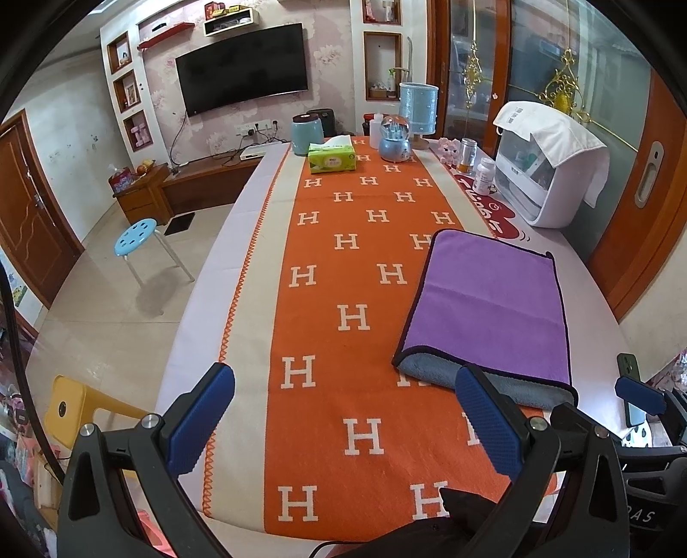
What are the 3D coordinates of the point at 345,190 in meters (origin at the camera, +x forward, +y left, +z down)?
(0.640, -0.008, -0.254)

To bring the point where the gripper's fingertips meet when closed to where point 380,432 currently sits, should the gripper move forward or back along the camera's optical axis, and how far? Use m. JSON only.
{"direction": "forward", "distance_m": 0.151}

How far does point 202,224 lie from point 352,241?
6.300 ft

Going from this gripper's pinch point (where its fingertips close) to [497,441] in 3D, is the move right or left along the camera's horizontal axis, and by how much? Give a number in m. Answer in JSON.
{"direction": "right", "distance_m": 0.053}

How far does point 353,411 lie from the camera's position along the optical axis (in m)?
0.30

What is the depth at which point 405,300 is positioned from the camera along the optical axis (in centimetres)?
40.7

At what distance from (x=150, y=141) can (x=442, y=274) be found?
279.6cm

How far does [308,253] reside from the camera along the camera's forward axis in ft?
1.61

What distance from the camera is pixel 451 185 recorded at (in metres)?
0.66

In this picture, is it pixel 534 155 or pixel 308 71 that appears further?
pixel 308 71

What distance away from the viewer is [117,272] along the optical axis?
1689mm

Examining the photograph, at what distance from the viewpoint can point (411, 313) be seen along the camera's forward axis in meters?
0.39

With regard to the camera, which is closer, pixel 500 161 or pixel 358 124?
pixel 500 161

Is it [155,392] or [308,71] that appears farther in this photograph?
[308,71]

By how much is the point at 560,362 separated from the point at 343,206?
1.789 ft

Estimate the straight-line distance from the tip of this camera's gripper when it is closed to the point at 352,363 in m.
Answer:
0.22

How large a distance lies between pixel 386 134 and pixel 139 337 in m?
1.71

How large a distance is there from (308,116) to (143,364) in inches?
59.57

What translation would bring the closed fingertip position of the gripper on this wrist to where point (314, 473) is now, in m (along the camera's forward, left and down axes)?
(0.120, 0.031, 0.176)

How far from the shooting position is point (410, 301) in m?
0.41

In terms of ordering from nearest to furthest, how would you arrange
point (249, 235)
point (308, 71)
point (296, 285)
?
point (296, 285) < point (249, 235) < point (308, 71)

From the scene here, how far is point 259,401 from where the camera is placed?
31.1 cm

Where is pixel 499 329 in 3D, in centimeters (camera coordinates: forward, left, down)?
(35.5, -24.3, 6.1)

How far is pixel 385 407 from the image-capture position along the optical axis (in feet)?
0.99

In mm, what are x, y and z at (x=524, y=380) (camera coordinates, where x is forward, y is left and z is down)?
(288, -254, 125)

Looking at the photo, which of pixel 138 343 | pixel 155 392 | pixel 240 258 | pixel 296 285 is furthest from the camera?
pixel 138 343

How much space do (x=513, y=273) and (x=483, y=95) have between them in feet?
3.54
